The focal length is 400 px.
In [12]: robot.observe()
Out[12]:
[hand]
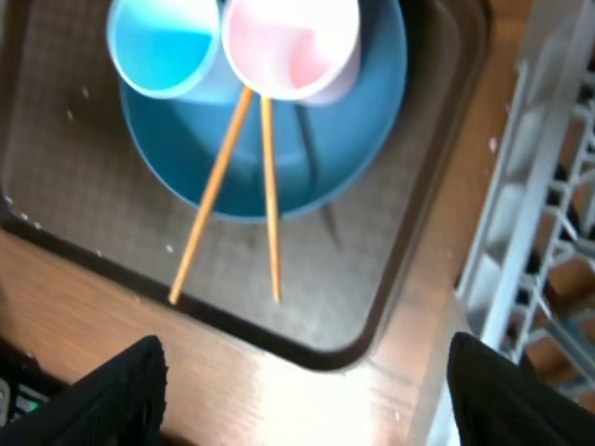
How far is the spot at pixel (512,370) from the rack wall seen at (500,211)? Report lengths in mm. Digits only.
166
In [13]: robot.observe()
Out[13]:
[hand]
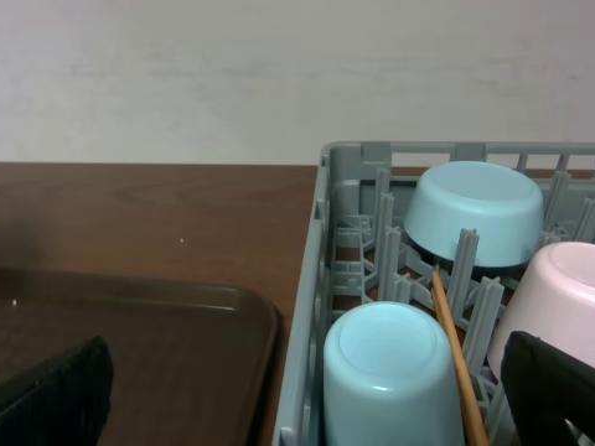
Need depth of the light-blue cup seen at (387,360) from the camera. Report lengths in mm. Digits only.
168
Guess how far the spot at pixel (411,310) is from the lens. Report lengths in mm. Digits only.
186
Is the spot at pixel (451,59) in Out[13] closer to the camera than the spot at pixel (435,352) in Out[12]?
No.
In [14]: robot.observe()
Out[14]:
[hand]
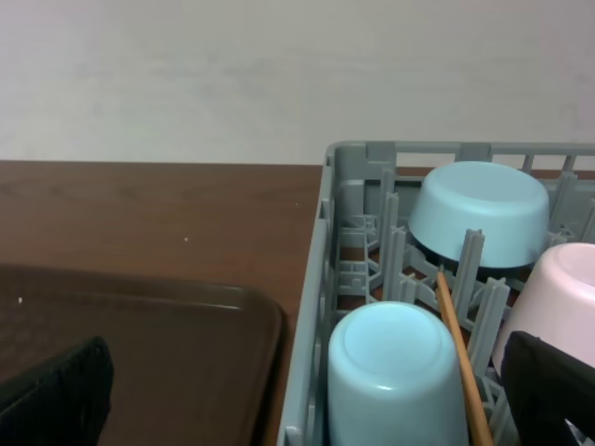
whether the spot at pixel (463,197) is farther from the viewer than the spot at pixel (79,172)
No.
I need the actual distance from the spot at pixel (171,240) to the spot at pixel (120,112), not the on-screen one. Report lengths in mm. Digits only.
278
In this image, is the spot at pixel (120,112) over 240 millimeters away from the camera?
Yes.
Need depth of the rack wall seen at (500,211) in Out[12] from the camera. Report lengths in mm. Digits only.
218
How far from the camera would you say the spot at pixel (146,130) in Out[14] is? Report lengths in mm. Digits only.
615
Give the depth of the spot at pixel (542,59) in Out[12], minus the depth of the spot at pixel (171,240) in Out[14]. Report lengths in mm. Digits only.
-241
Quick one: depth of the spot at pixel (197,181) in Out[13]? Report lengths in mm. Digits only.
575
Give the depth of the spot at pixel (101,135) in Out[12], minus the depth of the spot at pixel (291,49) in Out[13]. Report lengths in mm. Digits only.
-169
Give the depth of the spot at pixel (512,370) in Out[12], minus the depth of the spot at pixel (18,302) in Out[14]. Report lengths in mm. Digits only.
-289
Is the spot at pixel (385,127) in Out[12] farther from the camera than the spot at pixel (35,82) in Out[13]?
No.
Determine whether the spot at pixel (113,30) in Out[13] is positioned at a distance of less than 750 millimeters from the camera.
Yes.
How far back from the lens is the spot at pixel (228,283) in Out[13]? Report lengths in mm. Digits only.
380
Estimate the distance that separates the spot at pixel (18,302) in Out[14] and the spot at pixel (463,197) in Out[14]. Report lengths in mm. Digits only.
396
